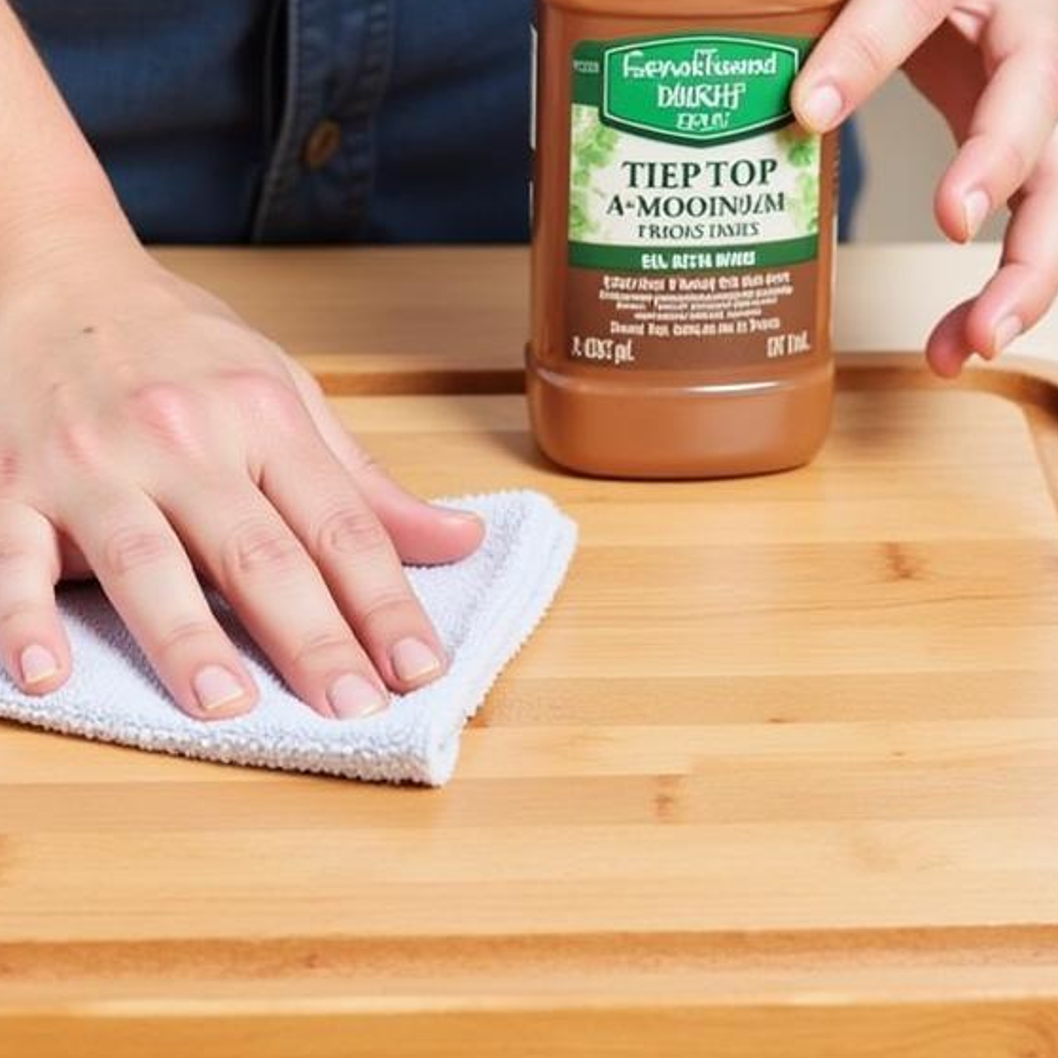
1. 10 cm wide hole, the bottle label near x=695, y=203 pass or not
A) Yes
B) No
A) Yes
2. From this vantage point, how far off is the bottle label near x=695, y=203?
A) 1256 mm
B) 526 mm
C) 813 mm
A) 1256 mm
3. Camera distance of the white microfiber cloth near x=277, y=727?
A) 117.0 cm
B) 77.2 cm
A) 117.0 cm
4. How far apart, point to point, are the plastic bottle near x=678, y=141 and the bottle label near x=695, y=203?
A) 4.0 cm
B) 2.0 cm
B) 2.0 cm
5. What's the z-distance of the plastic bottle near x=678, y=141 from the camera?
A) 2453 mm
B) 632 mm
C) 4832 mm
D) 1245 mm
D) 1245 mm
